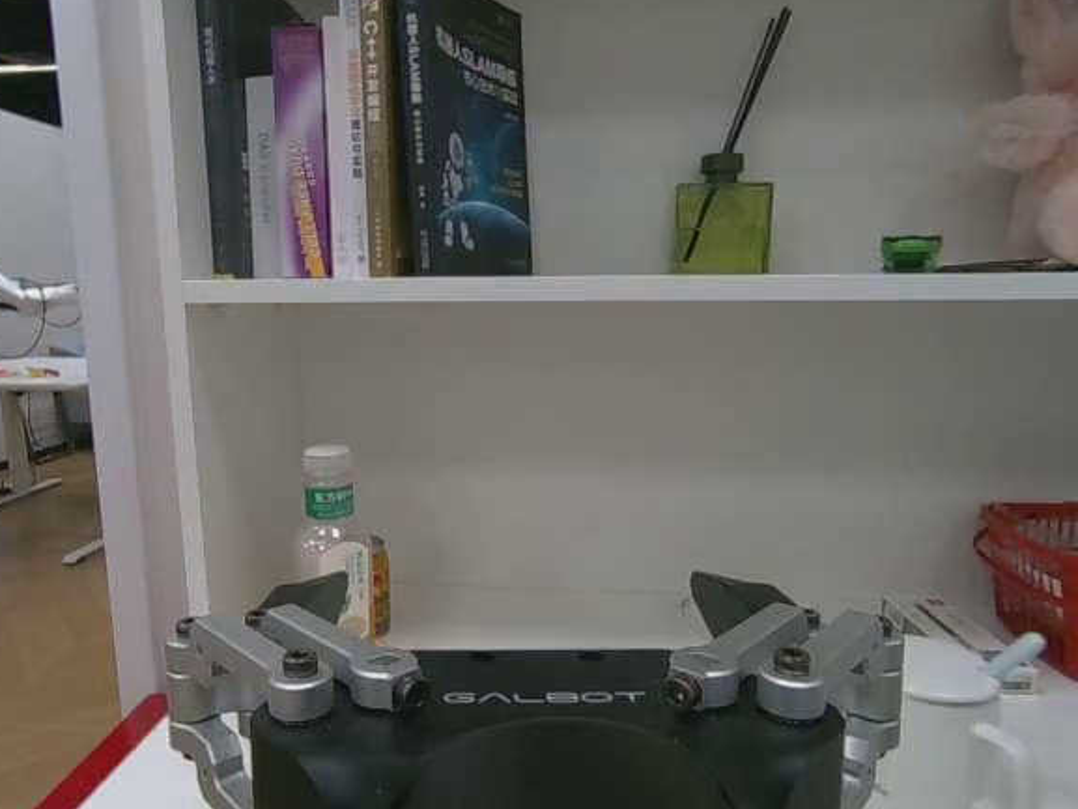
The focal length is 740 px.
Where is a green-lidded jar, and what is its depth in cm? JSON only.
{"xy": [723, 212], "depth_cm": 70.3}
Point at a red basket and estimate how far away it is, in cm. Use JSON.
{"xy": [1026, 542], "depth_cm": 64.6}
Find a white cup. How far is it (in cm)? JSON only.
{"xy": [959, 780], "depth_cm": 43.8}
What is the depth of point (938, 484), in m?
0.761
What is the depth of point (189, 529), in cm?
60.3
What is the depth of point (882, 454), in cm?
76.3
